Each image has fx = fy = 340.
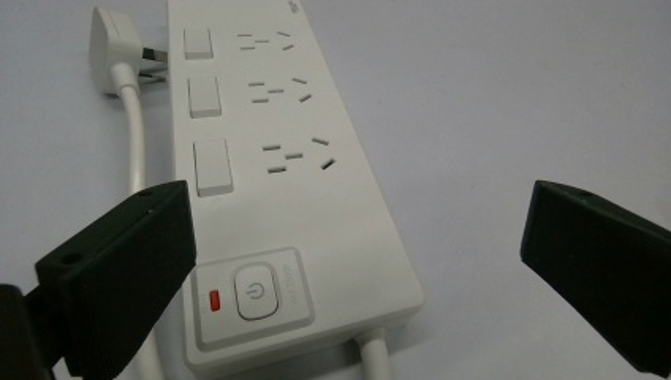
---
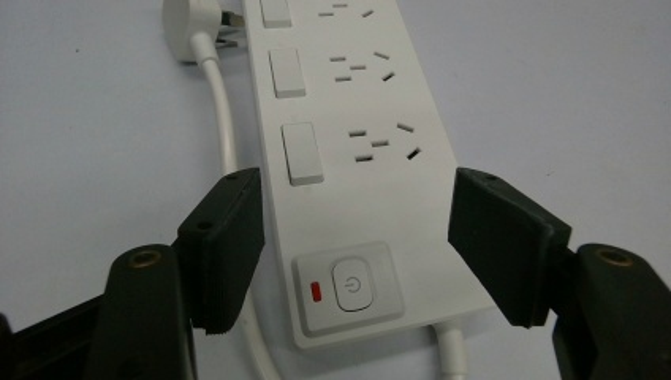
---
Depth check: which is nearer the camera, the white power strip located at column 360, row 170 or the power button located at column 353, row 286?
power button
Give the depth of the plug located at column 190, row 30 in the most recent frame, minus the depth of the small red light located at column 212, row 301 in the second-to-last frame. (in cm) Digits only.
5.3
